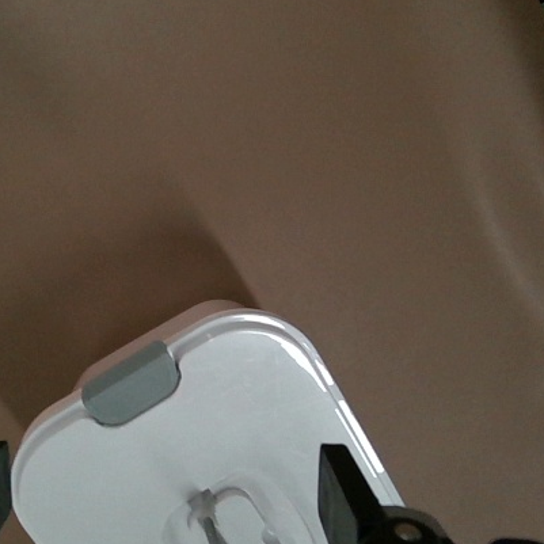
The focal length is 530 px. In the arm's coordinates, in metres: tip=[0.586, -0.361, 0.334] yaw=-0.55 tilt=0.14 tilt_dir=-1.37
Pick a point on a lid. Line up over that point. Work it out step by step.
Lid: at (206, 457)
Going straight down, the gripper lands at: (150, 271)
Offset right in the picture: about 0.033 m
Offset up in the picture: about -0.106 m
Picture right, in the arm's axes = (cos(yaw), sin(yaw)) = (cos(-0.55), sin(-0.55)) = (0.853, -0.523)
Picture up, in the arm's axes = (-sin(yaw), cos(yaw)) = (0.523, 0.853)
Move = offset right * picture right + offset up * picture up = 0.033 * (0.853, -0.523) + (-0.106) * (0.523, 0.853) = (-0.027, -0.108) m
Target = tip + move = (0.586, -0.361) + (-0.027, -0.108) = (0.559, -0.469) m
Distance to move = sqrt((-0.027)^2 + (-0.108)^2) = 0.111 m
Lined up to begin with (within 0.02 m)? 0.111 >= 0.02, so no
